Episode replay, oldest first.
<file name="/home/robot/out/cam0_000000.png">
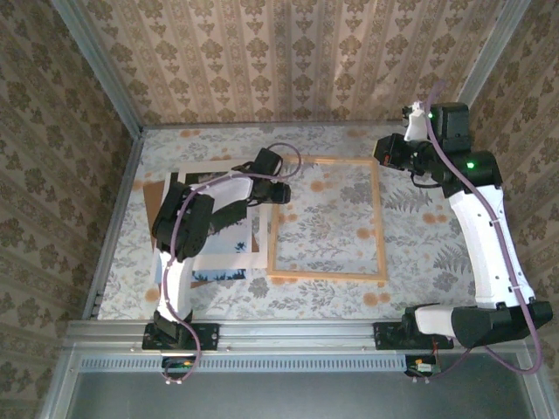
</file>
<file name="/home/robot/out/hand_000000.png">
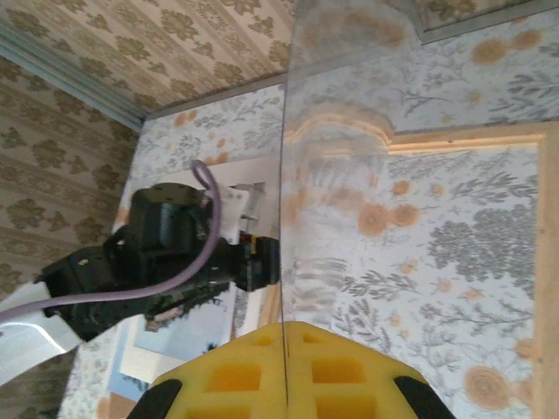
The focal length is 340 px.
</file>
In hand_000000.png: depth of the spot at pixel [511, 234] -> Approximately 0.366 m.
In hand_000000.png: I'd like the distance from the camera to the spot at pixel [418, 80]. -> Approximately 0.485 m.
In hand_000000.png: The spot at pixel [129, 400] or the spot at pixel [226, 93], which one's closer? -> The spot at pixel [129, 400].
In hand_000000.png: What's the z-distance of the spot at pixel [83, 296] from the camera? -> Approximately 0.293 m.
